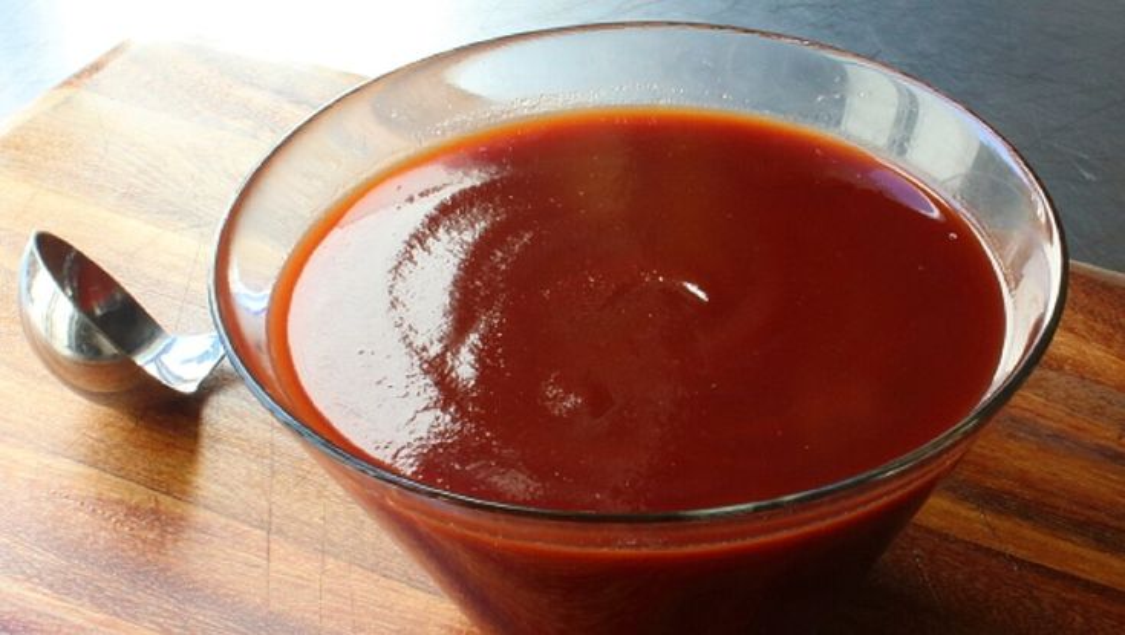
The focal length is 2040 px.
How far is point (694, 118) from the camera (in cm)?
48.3
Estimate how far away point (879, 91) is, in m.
0.469
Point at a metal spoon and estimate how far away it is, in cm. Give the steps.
Location: (103, 329)
Edges: (20, 273), (193, 392)
Span in the image = sqrt((193 - 20)^2 + (392 - 273)^2) = 210 px
Physical span ≈ 5.2 cm
Depth = focal length * physical span / span in the image = 2040 * 5.2 / 210 = 50.5 cm
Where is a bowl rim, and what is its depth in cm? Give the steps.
Location: (661, 516)
Edges: (208, 302), (1059, 314)
Span in the image = sqrt((1059 - 208)^2 + (314 - 302)^2) = 851 px
Physical span ≈ 15.1 cm
Depth = focal length * physical span / span in the image = 2040 * 15.1 / 851 = 36.2 cm
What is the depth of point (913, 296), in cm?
41.5
